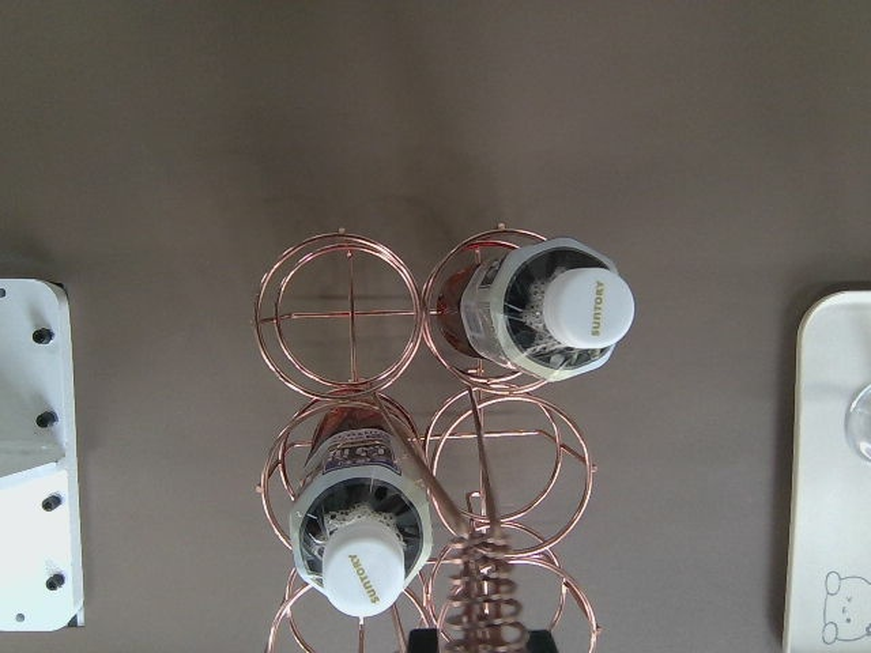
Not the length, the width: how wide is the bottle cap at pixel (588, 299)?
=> Approximately 33 millimetres
